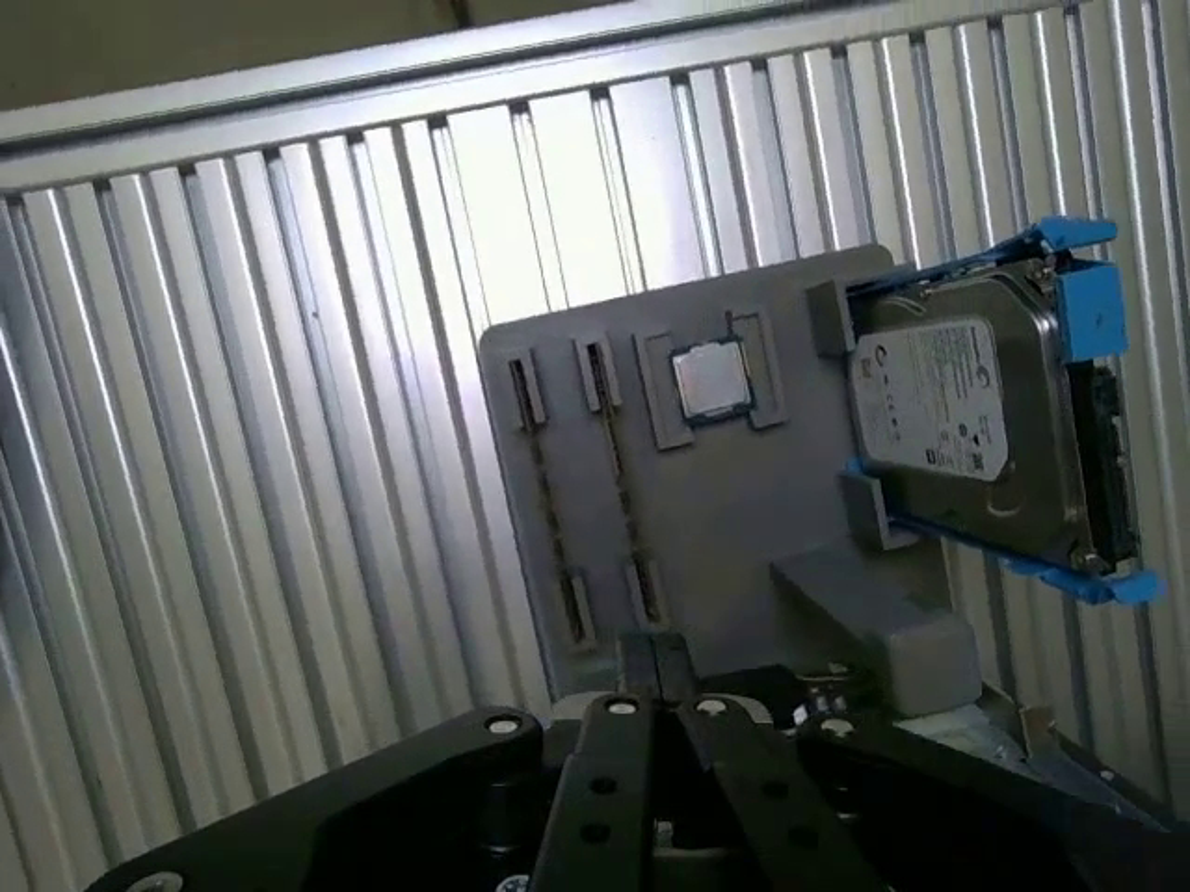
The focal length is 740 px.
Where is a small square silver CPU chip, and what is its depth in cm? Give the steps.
Position in the image: (709, 370)
Edge pixels: (705, 345), (720, 417)
Size in pixels = sqrt((720 - 705)**2 + (417 - 345)**2) = 74 px
Actual size ~ 3.5 cm
Depth = focal length * actual size / size in pixels = 740 * 3.5 / 74 = 35.0 cm
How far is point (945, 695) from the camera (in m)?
0.23
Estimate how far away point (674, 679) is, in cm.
13.1
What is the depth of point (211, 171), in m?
0.34
